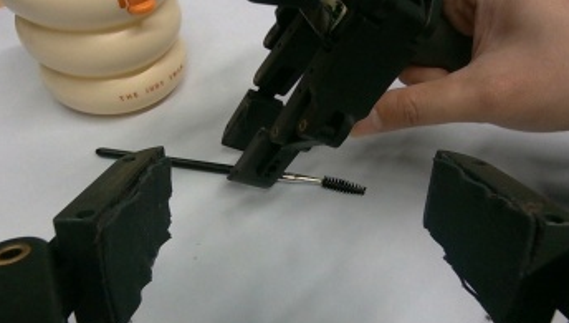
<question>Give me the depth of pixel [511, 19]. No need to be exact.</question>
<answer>16 centimetres.</answer>
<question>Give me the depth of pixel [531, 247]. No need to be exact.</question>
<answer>7 centimetres.</answer>
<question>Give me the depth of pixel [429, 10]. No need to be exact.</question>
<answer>14 centimetres.</answer>
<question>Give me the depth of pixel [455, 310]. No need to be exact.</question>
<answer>18 centimetres.</answer>
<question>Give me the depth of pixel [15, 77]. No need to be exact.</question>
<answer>26 centimetres.</answer>
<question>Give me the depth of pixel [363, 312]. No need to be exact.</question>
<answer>18 centimetres.</answer>
